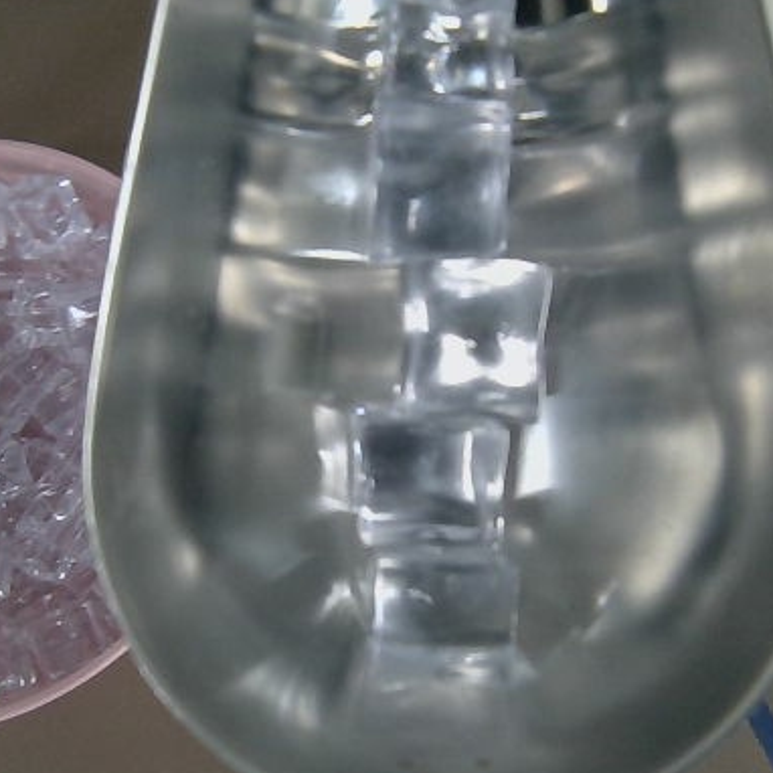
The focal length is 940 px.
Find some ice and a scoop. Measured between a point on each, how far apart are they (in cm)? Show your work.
Ice: at (466, 377), depth ≈ 14.4 cm
Scoop: at (662, 504), depth ≈ 13.8 cm
Difference across the image ≈ 3.4 cm
Depth difference = 14.4 - 13.8 = 0.6 cm
Total distance = √(difference across the image² + depth difference²) = √(3.4² + 0.6²) = 3.5 cm
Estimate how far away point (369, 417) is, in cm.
14.0
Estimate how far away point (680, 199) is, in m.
0.16
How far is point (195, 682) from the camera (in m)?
0.12
